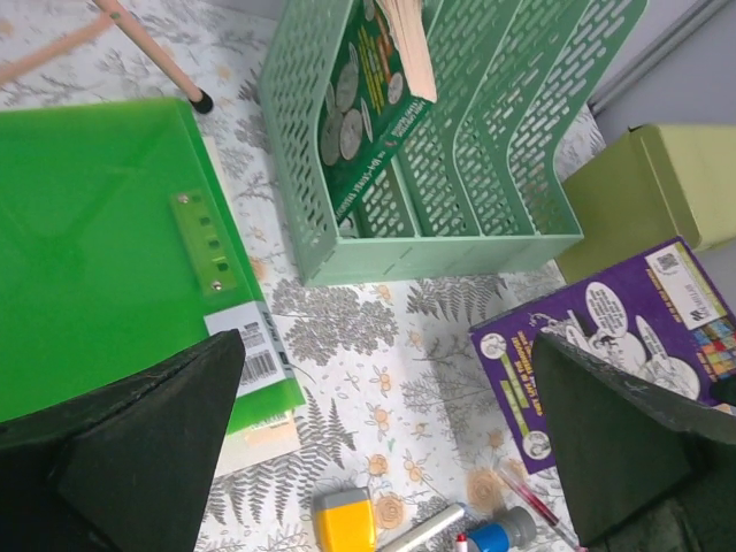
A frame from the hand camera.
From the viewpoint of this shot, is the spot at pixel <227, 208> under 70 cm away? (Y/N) Y
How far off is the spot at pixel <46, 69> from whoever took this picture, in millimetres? Looks like 469 mm.
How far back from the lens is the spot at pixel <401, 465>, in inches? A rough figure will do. Close to 18 in.
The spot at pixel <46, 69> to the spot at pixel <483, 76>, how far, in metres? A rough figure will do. Roughly 0.45 m.
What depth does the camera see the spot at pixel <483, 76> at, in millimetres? It's roughly 576 mm from the lens.
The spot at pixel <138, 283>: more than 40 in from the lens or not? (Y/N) N
